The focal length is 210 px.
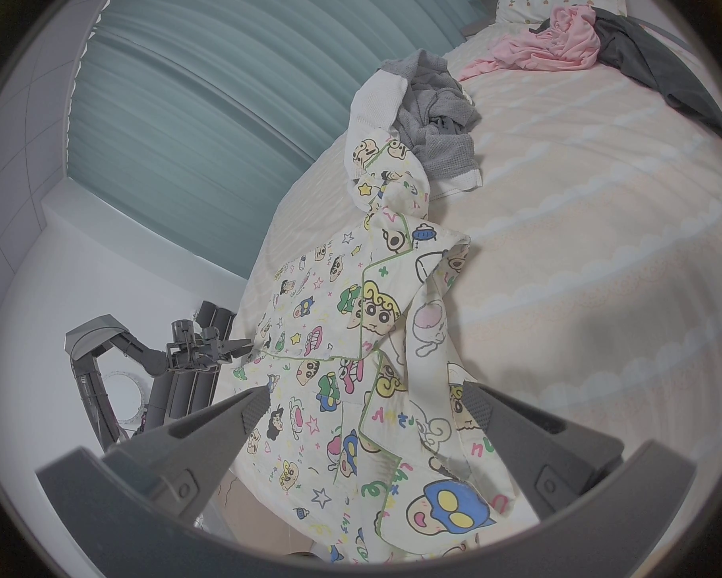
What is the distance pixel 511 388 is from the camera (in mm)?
118

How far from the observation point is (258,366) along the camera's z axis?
0.39 metres

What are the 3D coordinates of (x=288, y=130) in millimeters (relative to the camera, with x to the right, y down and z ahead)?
(-478, -1043, 1101)

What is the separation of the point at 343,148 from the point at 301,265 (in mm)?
622

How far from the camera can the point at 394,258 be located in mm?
164

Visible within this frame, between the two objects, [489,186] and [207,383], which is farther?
[207,383]

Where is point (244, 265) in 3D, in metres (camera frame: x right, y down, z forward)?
(-1.334, -0.264, 2.147)

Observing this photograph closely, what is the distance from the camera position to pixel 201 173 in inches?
48.67

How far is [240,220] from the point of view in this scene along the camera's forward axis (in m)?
1.66

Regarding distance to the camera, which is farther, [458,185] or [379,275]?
[458,185]

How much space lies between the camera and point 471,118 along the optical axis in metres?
0.24

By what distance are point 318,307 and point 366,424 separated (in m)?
0.23

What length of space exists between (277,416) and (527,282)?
1.222 ft

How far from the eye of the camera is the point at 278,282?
539 mm

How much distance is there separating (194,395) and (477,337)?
2280mm

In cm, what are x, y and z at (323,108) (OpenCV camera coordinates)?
(-23.3, -112.3, 101.1)

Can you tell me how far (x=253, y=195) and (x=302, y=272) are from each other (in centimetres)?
146.0

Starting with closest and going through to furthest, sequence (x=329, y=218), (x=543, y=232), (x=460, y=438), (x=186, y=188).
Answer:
(x=460, y=438), (x=543, y=232), (x=329, y=218), (x=186, y=188)

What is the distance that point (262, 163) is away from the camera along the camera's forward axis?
1271 millimetres

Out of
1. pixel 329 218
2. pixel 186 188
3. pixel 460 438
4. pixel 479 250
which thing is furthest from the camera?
pixel 186 188

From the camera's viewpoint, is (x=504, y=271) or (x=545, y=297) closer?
(x=545, y=297)

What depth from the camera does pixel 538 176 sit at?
155 millimetres

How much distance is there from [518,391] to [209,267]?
264.3 cm
